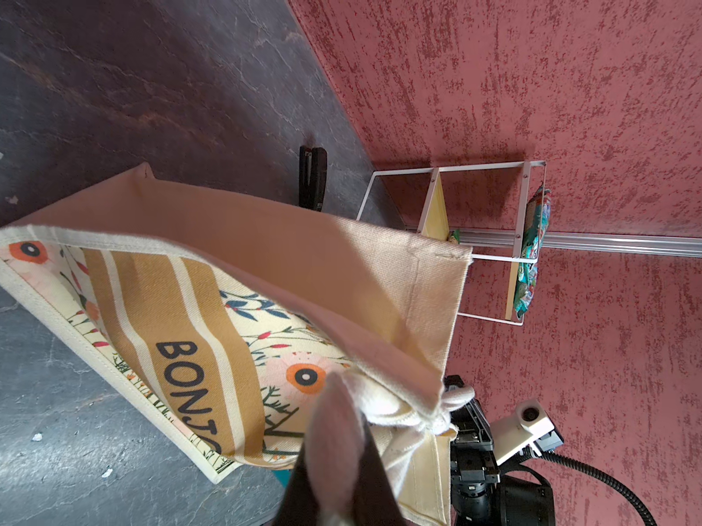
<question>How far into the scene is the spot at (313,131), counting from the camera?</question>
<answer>Roughly 0.518 meters.</answer>
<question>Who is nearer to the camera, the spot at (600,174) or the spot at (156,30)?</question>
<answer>The spot at (156,30), by the look of it.</answer>
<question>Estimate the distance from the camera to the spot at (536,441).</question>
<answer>Its depth is about 0.375 meters.</answer>
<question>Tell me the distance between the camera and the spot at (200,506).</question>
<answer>Depth: 0.386 meters.</answer>
